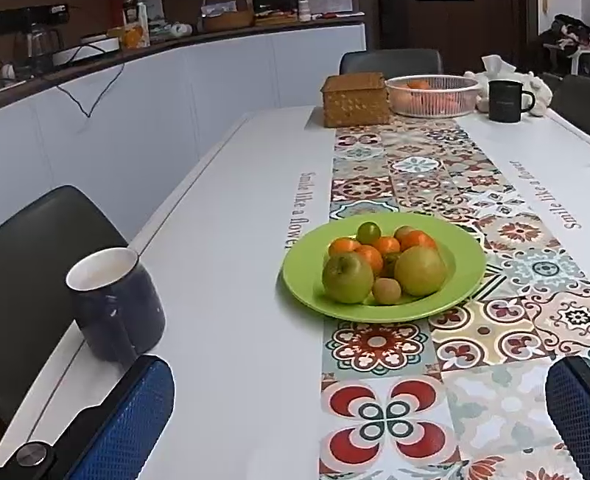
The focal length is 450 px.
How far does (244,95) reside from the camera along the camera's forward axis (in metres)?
2.09

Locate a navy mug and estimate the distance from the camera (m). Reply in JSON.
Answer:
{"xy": [116, 316], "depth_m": 0.367}

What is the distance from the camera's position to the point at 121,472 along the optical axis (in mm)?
85

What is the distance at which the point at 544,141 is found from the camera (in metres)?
0.84

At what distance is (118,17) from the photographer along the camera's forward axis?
208.4 cm

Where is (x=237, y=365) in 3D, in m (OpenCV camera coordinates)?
(-0.053, 0.112, 0.395)

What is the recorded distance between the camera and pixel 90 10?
185.5 centimetres

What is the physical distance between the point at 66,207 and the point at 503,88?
0.95 meters

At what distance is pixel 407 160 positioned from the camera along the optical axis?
798 millimetres

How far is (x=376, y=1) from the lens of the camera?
7.116 feet

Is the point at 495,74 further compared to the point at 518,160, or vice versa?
the point at 495,74

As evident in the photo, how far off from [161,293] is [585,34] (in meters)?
2.34

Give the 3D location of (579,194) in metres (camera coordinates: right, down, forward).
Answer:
(0.434, -0.070, 0.596)

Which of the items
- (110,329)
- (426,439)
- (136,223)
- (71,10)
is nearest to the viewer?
(426,439)

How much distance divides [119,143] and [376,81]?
0.90 meters

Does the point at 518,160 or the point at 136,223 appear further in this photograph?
the point at 136,223

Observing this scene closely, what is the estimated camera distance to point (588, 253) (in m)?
0.46

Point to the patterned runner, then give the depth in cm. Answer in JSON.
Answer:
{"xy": [402, 430], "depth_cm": 30.4}

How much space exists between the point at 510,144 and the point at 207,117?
164.0 centimetres
